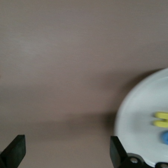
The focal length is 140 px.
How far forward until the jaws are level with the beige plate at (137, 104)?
I'd say 6.7 centimetres.
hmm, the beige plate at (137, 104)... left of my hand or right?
Right, no doubt.
